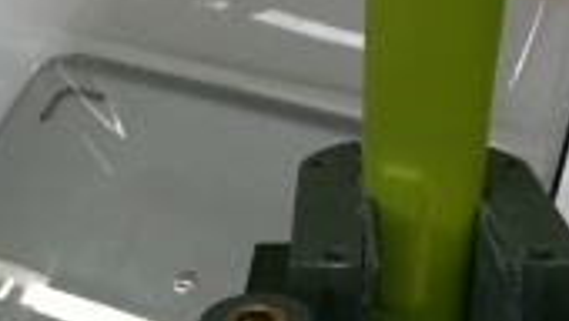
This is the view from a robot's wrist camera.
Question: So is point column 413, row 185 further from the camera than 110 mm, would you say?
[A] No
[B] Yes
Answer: [A] No

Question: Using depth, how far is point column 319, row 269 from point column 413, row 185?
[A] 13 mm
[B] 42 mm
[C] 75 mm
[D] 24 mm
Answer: [A] 13 mm

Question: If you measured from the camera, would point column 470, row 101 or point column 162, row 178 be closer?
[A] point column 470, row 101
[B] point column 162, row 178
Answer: [A] point column 470, row 101

